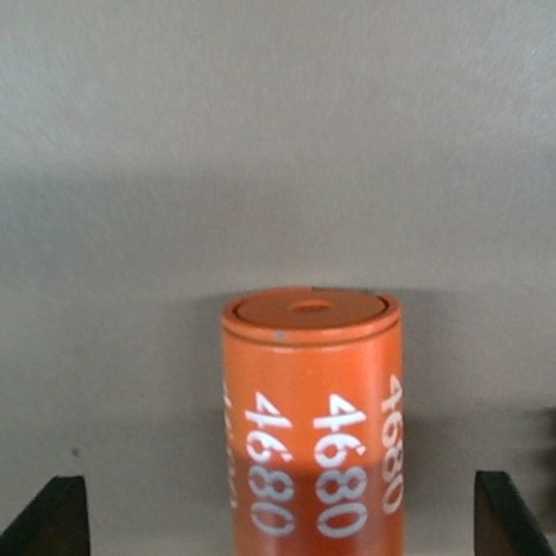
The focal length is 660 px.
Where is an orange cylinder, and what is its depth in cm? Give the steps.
Pixel: (313, 470)
Edges: (229, 464), (403, 461)
Size in the image = √((403 - 229)² + (464 - 461)²) = 174 px
True size ≈ 4.4 cm
Depth = focal length × true size / size in the image = 660 × 4.4 / 174 = 16.7 cm
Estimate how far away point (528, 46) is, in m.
0.176
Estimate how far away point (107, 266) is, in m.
0.185
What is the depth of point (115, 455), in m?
0.193
